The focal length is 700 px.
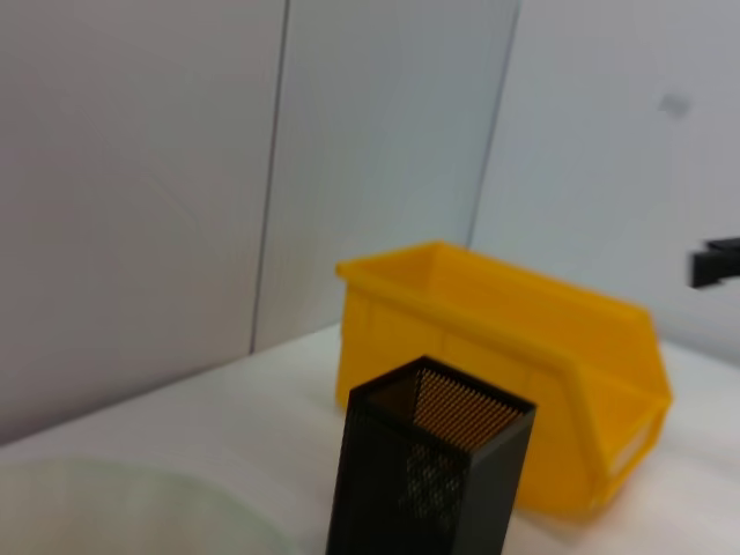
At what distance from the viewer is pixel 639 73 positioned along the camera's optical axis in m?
0.800

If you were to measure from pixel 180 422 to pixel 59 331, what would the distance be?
106 mm

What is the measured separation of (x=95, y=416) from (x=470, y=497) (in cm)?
28.9

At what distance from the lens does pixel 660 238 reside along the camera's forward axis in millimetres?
824

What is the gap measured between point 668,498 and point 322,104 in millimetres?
409

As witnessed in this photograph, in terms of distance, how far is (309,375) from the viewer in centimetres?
60.1

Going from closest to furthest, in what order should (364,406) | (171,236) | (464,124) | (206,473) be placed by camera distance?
1. (364,406)
2. (206,473)
3. (171,236)
4. (464,124)

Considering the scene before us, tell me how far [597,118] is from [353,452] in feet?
2.024

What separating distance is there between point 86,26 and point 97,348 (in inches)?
8.26

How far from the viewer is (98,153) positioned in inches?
17.41

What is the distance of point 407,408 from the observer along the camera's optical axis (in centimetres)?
40.5

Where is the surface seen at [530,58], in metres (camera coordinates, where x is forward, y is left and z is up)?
(0.856, -0.203, 0.269)

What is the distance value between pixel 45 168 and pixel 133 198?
0.066 m

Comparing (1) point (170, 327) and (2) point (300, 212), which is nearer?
(1) point (170, 327)

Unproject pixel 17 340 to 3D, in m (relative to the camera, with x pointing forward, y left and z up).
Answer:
(0.439, 0.212, -0.037)

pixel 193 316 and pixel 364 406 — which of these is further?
pixel 193 316

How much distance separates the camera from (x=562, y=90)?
845mm

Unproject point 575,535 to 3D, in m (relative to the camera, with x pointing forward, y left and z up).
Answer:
(0.451, -0.135, -0.162)

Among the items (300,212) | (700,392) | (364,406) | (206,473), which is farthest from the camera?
(700,392)

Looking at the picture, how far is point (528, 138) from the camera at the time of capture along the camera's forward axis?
0.877 m

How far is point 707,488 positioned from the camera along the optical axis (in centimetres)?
53.2

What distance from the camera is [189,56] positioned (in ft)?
1.559
